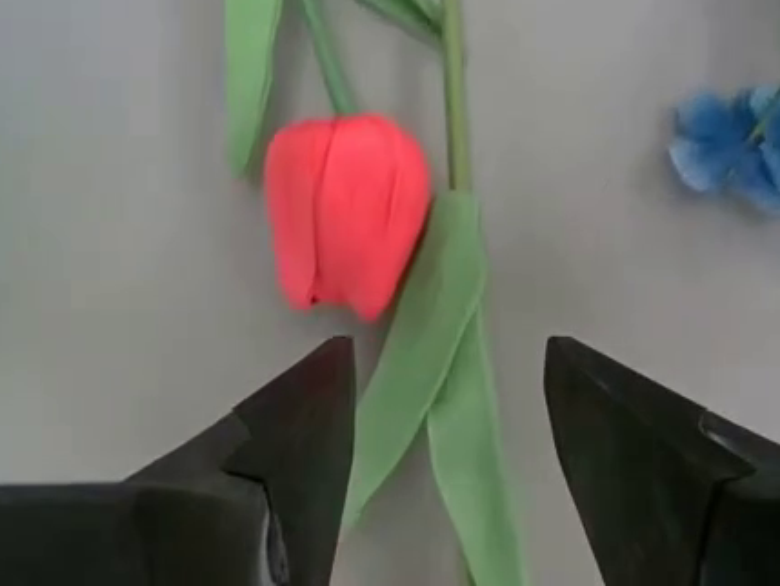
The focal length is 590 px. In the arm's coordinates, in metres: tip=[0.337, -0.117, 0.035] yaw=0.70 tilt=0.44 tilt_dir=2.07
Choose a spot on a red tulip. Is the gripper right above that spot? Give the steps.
Red tulip: pixel (346, 213)
Going straight down, the gripper lands at: (429, 356)
Offset right in the picture: about -0.020 m
Offset up in the picture: about 0.030 m
Picture right, in the arm's axes = (cos(yaw), sin(yaw)) = (cos(0.70), sin(0.70)) = (0.765, 0.644)
Picture up, in the arm's axes = (-sin(yaw), cos(yaw)) = (-0.644, 0.765)
Move = offset right * picture right + offset up * picture up = -0.020 * (0.765, 0.644) + 0.030 * (-0.644, 0.765) = (-0.035, 0.010) m
New position = tip + move = (0.337, -0.117) + (-0.035, 0.010) = (0.302, -0.107) m
Length of the move = sqrt((-0.035)^2 + 0.010^2) = 0.036 m
Lined up (within 0.02 m)? 0.036 >= 0.02, so no
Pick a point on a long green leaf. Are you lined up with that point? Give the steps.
Long green leaf: pixel (428, 341)
Going straight down, the gripper lands at: (429, 356)
Offset right in the picture: about -0.001 m
Offset up in the picture: about 0.003 m
Picture right, in the arm's axes = (cos(yaw), sin(yaw)) = (cos(0.70), sin(0.70)) = (0.765, 0.644)
Picture up, in the arm's axes = (-sin(yaw), cos(yaw)) = (-0.644, 0.765)
Move = offset right * picture right + offset up * picture up = -0.001 * (0.765, 0.644) + 0.003 * (-0.644, 0.765) = (-0.003, 0.002) m
New position = tip + move = (0.337, -0.117) + (-0.003, 0.002) = (0.334, -0.115) m
Length of the move = sqrt((-0.003)^2 + 0.002^2) = 0.004 m
Lined up (within 0.02 m)? 0.004 < 0.02, so yes
